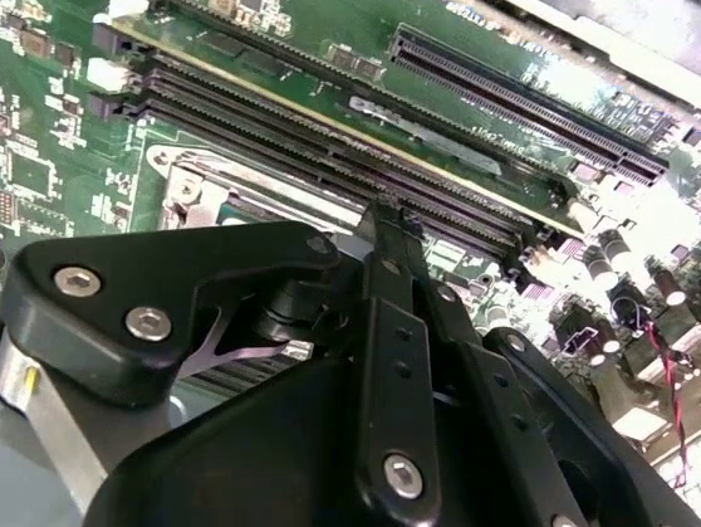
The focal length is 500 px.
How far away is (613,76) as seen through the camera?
77mm

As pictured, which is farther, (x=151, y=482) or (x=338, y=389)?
(x=338, y=389)

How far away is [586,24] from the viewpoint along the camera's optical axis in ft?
0.243

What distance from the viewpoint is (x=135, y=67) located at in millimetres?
145

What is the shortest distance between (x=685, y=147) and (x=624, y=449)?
0.104 m

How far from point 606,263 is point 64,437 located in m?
0.170

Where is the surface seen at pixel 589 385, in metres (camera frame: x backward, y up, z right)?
(-0.209, -0.051, 0.101)

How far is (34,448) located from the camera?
7.9 centimetres

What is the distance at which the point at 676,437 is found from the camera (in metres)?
0.181

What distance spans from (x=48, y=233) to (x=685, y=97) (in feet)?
0.697

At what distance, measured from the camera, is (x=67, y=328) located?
66 mm

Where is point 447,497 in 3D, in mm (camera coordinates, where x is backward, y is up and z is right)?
(-71, -34, 14)

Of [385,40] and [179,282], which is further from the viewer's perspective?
[385,40]

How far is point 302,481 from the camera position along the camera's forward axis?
0.064 meters

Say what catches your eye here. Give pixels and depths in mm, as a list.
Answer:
- green motherboard (25, 127): 172 mm

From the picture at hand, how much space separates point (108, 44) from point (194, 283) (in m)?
0.089

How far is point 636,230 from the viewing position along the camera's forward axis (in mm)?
170

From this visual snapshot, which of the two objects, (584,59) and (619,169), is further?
(619,169)
